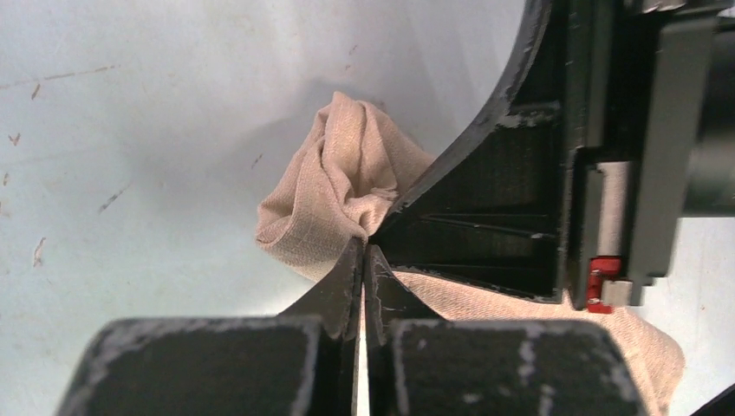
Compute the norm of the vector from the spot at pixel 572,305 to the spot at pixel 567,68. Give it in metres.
0.072
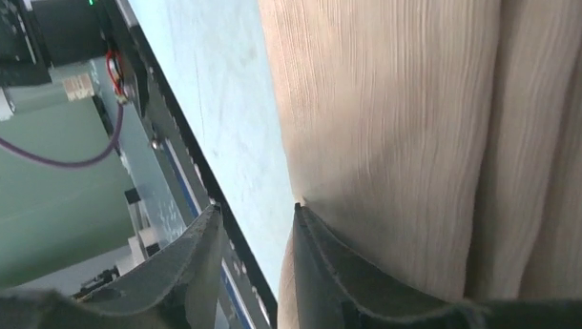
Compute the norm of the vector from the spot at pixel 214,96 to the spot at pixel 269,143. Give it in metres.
0.059
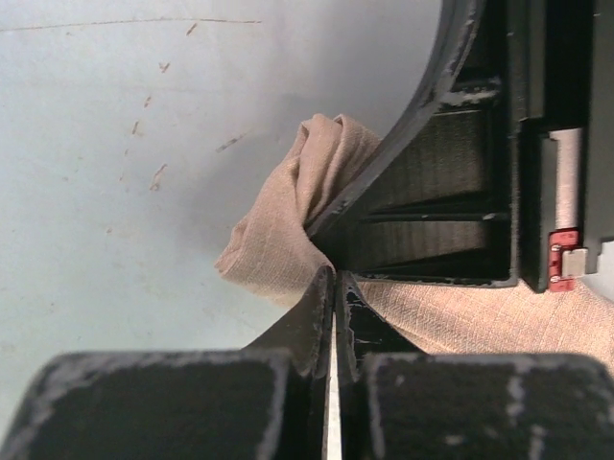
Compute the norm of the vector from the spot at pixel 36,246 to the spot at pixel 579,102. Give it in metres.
0.181
